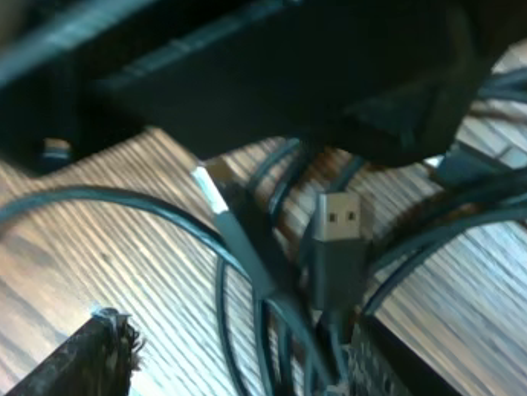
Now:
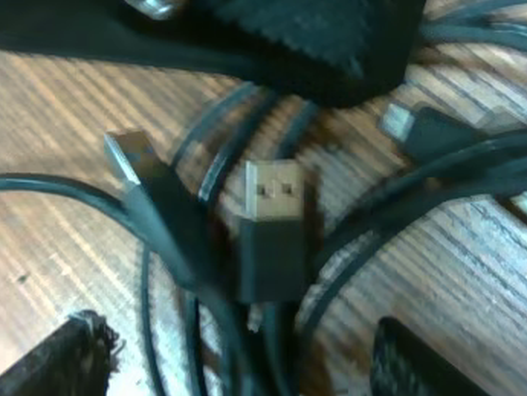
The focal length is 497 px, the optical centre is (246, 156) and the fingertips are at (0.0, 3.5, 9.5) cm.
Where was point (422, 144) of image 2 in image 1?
[456, 175]
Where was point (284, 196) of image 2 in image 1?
[348, 221]
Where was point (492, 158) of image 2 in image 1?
[513, 189]
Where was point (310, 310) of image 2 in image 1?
[366, 305]
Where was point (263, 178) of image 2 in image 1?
[332, 207]
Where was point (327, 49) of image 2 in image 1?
[391, 124]
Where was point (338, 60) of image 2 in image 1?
[398, 131]
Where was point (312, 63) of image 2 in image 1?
[377, 131]
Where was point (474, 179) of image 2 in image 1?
[499, 205]
